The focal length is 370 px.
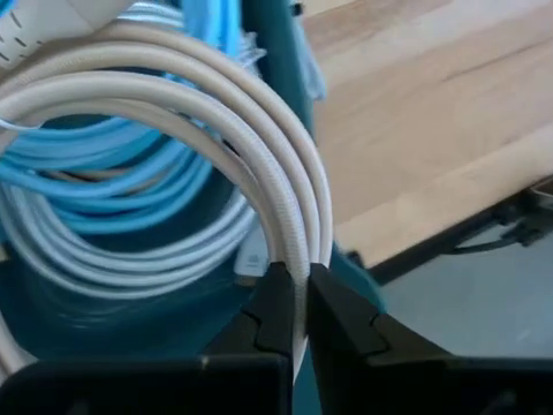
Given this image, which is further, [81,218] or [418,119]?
[418,119]

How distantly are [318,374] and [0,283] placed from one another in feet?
0.596

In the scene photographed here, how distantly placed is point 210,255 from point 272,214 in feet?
0.343

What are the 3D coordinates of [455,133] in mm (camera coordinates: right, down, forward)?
(138, -57, 294)

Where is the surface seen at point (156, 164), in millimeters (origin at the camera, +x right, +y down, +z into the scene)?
(-59, -21, 182)

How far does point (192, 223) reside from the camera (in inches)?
8.19

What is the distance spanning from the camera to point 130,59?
97mm

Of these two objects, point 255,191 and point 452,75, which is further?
point 452,75

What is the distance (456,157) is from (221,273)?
0.206 meters

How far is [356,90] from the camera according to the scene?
263 mm

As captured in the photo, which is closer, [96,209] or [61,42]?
[61,42]

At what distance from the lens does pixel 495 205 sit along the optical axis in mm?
319

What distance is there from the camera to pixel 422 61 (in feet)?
0.895

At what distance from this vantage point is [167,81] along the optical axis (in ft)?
0.315

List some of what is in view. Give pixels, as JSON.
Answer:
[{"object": "beige cable", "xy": [141, 89]}]

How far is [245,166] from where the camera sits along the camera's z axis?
107mm

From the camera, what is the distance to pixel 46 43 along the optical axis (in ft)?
0.309

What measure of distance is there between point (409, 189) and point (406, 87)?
76 millimetres
